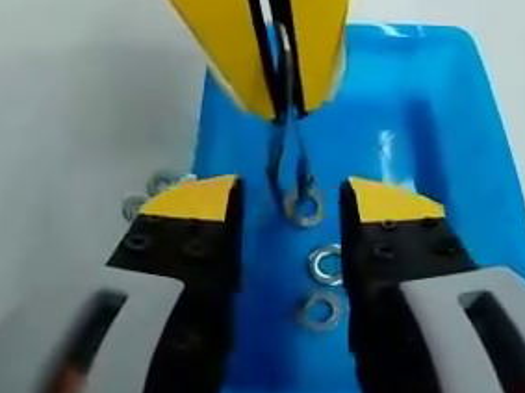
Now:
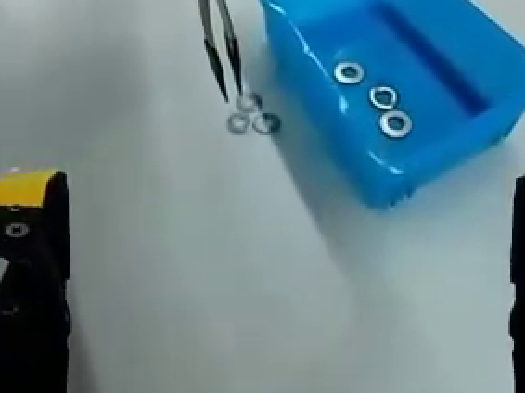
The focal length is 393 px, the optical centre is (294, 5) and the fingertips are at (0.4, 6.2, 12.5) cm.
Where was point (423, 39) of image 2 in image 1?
[437, 170]
